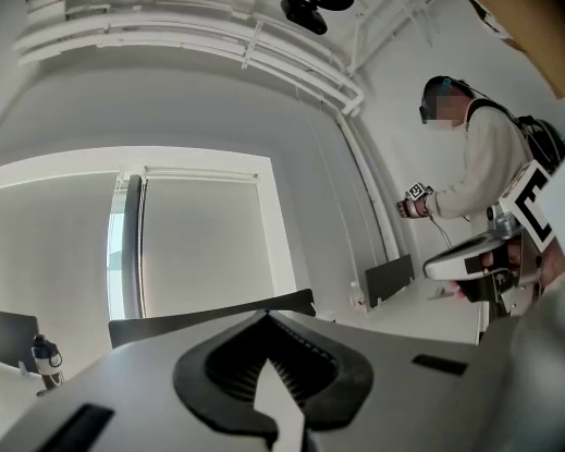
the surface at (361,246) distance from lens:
1199 mm
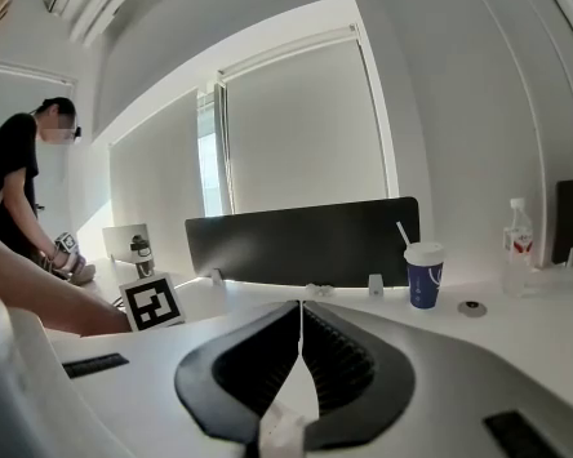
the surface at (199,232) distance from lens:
717 mm
